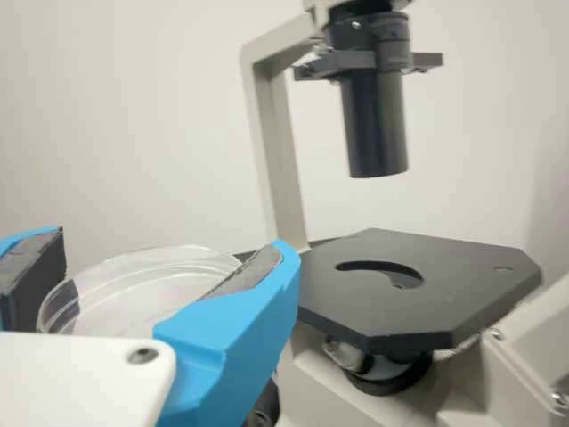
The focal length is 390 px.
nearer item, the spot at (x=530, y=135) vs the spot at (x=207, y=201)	the spot at (x=530, y=135)
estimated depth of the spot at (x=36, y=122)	100.4 centimetres
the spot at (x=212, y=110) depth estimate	96.5 centimetres
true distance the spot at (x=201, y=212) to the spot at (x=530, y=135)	80.2 centimetres
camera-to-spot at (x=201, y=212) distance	104.2 centimetres
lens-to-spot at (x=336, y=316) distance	25.2 centimetres
